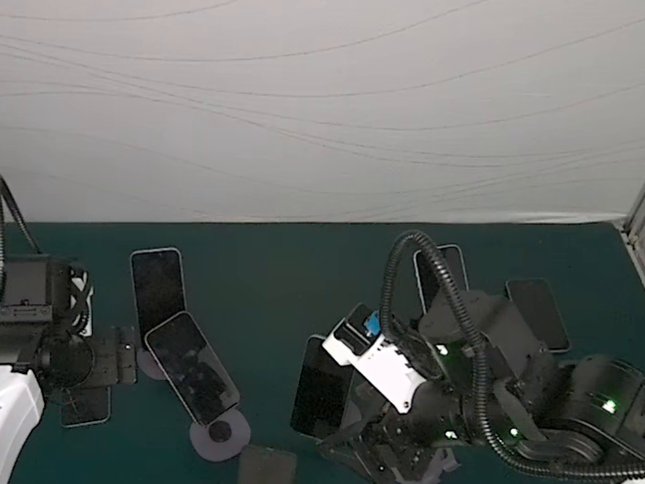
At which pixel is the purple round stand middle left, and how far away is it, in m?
(227, 437), 0.975 m
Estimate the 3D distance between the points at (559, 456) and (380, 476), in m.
0.175
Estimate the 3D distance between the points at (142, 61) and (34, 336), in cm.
57.9
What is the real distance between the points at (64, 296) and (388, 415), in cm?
33.2
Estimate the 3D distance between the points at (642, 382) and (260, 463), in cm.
47.0
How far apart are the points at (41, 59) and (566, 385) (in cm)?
86.1
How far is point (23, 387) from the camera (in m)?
0.546
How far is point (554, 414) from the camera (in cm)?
48.0
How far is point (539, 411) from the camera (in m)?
0.491
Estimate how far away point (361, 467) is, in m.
0.586
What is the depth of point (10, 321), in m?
0.635
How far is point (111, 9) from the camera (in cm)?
94.9
